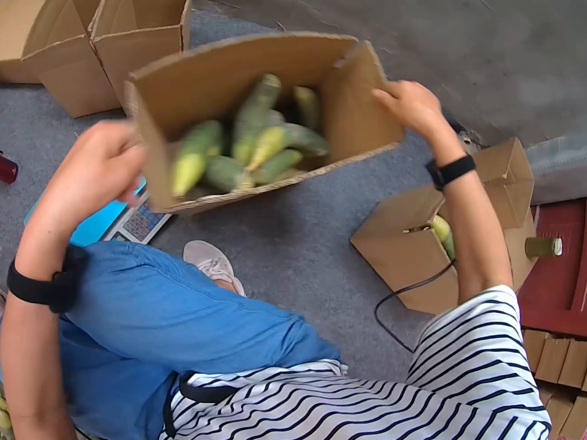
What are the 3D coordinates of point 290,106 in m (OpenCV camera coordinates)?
(-0.006, -0.236, 0.536)

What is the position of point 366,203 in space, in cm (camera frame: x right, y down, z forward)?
(22.8, -5.2, 84.5)

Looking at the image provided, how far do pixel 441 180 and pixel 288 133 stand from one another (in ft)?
0.989

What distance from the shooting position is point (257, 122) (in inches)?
18.45

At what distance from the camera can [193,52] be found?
29.1 cm

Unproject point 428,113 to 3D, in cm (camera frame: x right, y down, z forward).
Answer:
(17.7, -13.9, 31.0)

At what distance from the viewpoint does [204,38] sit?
0.734m

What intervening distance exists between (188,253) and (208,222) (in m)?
0.097

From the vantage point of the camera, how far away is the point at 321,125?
58.4cm

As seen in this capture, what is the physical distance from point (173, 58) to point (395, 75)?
87.7cm

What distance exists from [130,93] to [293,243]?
574 millimetres

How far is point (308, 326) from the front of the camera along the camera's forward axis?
415 millimetres

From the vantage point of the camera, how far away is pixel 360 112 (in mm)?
452

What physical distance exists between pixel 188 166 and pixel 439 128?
1.278ft

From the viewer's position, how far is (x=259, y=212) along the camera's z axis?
28.79 inches

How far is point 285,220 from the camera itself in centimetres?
75.4

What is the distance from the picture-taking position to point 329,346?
1.396 feet

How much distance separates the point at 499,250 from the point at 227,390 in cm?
38.0
